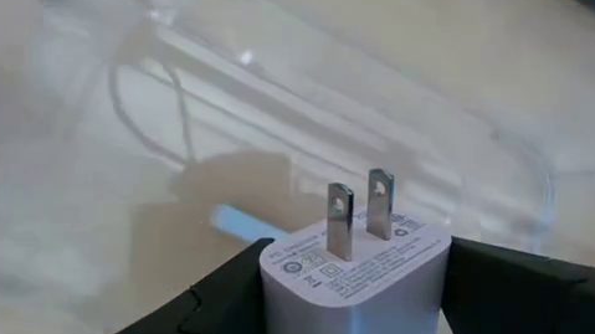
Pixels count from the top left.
[request] What is the depth value of the prongs at (342, 229) in m? No need to be exact.
[reply] Approximately 0.09 metres
[request] Is point (133, 63) out past 0.2 metres from the camera?
[reply] No
[request] How far is point (506, 62) located from the prongs at (342, 229) in m? No need to be exact.
[reply] Approximately 0.14 metres
[request] Give me the depth of the pale charger block at (353, 282). Report lengths in m. No need to be exact.
[reply] Approximately 0.08 metres
[request] what is distance of point (278, 24) to the camera
Report lengths in m. No need to be exact.
[reply] Approximately 0.17 metres
[request] Point (391, 1) is how far from the camera in m? No need to be exact.
[reply] Approximately 0.18 metres
[request] Give an estimate of the distance between the pale charger block at (353, 282) and point (133, 63). Report lengths in m. No need to be exact.
[reply] Approximately 0.13 metres
[request] Which of point (34, 297) and point (276, 311) is the camera farther from?
[reply] Point (34, 297)
